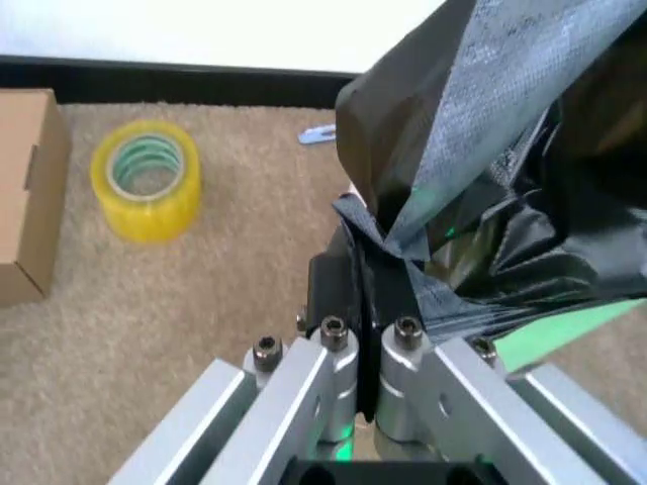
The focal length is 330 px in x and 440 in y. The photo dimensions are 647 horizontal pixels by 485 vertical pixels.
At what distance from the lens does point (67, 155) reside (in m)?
0.418

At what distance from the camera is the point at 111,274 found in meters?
0.372

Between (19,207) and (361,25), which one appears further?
(361,25)

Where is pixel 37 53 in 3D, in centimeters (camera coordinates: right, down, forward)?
(-37.4, -18.7, 42.3)

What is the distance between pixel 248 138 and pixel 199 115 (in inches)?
3.19

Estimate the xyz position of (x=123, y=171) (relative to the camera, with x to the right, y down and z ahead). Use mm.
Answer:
(-253, -69, 411)

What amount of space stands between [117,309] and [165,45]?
11.04 inches

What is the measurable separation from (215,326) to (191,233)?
0.339ft

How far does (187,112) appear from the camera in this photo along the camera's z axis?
0.505m

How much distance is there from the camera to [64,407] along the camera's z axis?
0.307 m

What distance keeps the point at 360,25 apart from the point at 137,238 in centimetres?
38.8

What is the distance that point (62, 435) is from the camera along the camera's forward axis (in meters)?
0.297

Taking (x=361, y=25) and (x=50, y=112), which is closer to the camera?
(x=50, y=112)

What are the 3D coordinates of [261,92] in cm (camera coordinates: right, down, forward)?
(-10.1, -18.3, 52.7)

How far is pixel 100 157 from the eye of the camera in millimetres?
391

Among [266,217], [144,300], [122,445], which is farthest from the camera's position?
[266,217]

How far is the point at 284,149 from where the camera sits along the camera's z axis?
1.681 feet

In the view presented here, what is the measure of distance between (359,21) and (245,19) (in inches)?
6.70

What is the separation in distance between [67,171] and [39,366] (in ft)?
0.633

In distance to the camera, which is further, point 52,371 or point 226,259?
point 226,259

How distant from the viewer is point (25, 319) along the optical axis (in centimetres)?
33.4

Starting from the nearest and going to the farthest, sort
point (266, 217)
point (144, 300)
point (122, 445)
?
point (122, 445)
point (144, 300)
point (266, 217)

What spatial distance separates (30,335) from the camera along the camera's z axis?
0.328 m
